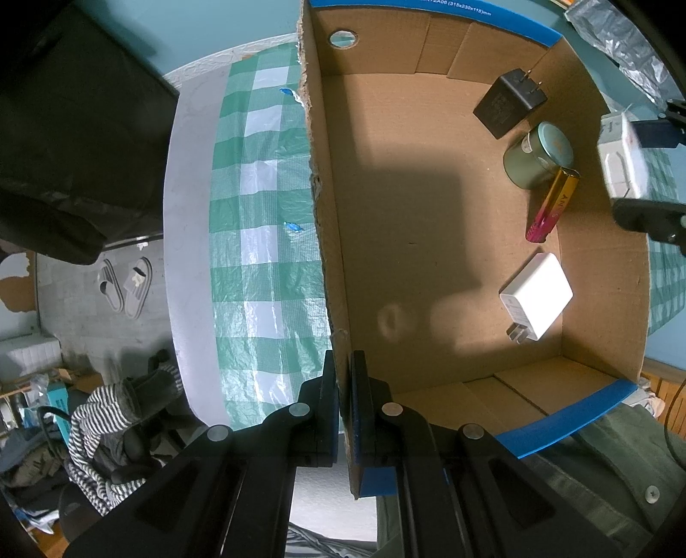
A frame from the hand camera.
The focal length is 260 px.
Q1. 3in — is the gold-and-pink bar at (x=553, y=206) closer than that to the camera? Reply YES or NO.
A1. NO

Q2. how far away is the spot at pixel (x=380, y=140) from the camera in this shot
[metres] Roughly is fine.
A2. 0.19m

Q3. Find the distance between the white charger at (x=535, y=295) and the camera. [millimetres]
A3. 168mm

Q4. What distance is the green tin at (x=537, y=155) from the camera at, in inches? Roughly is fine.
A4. 6in

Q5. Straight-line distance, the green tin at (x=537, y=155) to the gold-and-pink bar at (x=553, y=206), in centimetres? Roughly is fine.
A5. 4cm

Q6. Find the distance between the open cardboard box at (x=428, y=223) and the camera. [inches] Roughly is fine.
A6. 8in

